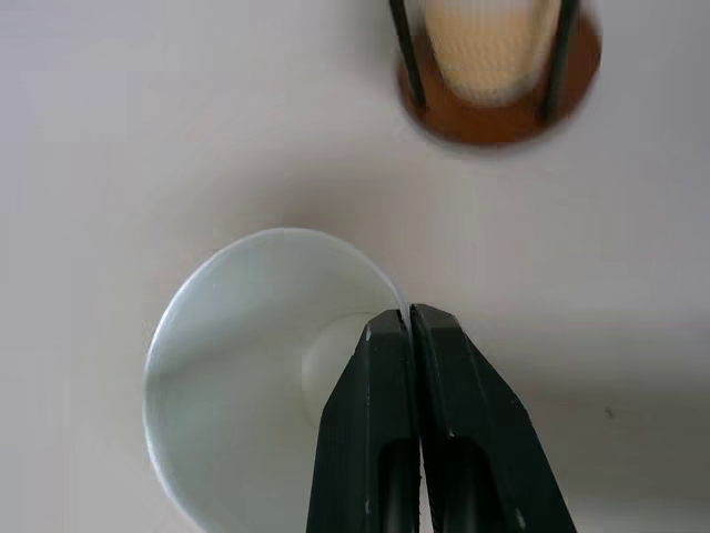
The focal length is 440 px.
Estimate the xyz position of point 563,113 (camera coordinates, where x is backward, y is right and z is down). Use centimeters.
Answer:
(-21.2, 10.2, -7.6)

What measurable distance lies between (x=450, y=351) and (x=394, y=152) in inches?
7.09

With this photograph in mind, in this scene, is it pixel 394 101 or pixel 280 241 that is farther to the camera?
pixel 394 101

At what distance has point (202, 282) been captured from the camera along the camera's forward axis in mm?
109

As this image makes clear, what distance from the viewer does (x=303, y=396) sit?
0.154m

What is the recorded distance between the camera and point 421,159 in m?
0.232

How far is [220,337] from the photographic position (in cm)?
12.2

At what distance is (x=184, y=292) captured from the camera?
0.109m

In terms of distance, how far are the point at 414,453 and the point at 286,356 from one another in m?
0.094

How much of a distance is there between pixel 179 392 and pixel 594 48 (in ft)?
0.787

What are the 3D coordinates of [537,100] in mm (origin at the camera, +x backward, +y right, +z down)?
(-217, 91, -84)

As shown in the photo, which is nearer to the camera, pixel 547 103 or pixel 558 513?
pixel 558 513

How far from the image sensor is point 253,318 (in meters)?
0.128

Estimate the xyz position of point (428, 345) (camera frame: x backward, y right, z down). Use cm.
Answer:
(-7.5, 1.3, 1.3)

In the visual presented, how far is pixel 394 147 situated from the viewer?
237mm

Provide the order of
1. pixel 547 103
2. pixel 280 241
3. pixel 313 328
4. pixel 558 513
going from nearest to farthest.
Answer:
pixel 558 513
pixel 280 241
pixel 313 328
pixel 547 103

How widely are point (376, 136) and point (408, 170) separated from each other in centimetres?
2.8

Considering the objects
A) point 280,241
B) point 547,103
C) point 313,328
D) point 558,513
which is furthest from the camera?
point 547,103

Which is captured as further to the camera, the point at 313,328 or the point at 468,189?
the point at 468,189

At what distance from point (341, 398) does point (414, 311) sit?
0.091 feet

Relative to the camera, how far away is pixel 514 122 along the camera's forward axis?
0.713ft

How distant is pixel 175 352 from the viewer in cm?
11.2
